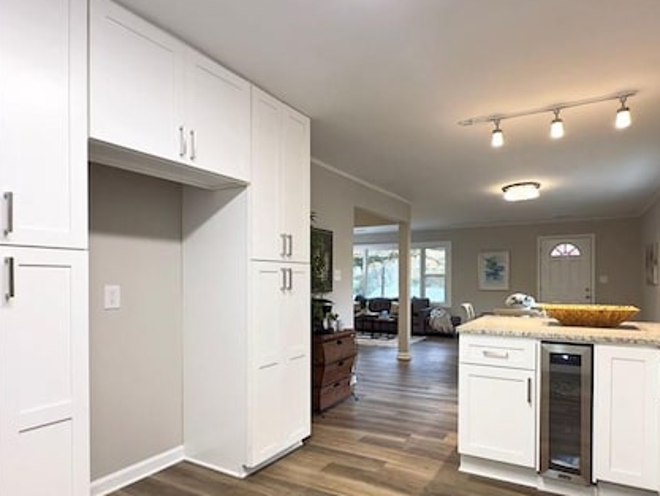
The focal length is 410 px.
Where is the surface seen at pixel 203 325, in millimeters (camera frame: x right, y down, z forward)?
(-830, 533, 2793)

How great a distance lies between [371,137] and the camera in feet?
11.7

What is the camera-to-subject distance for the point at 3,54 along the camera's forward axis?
1.61 meters

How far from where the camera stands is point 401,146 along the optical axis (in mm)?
3792

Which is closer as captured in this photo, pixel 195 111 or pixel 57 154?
pixel 57 154

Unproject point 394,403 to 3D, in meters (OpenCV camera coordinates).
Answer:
(0.67, 1.59, 4.01)

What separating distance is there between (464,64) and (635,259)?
7.31 m

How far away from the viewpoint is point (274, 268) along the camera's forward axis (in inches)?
109

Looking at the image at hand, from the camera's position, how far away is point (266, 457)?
8.58 feet

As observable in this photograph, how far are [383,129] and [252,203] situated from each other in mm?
1356

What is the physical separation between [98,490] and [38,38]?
7.43ft

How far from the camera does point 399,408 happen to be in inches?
152

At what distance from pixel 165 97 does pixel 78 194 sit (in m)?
0.67

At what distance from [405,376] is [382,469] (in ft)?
8.75

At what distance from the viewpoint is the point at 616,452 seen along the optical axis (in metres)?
2.04

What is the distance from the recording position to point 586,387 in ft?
7.06

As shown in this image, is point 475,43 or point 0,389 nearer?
point 0,389

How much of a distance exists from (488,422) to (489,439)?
0.35 ft

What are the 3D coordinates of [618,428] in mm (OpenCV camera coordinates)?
(1579, 989, 2048)

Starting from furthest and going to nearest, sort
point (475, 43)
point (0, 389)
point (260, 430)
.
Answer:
point (260, 430) > point (475, 43) > point (0, 389)

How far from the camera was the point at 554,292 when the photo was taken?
8280 millimetres

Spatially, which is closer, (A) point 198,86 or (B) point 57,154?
(B) point 57,154

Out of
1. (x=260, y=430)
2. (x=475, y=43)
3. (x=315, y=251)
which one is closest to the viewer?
(x=475, y=43)
